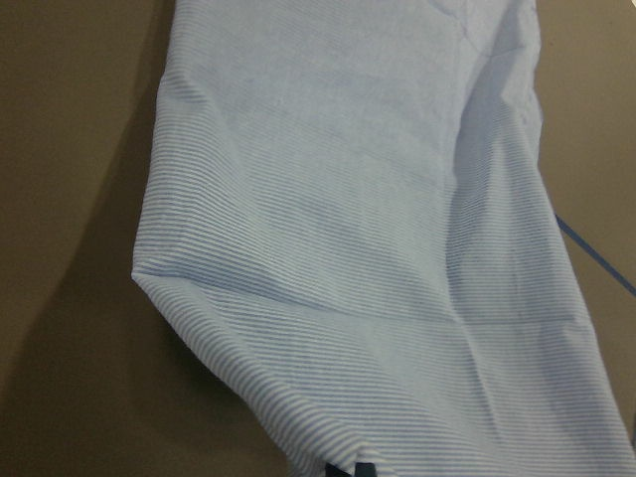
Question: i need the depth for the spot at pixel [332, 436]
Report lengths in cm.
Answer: 16.3

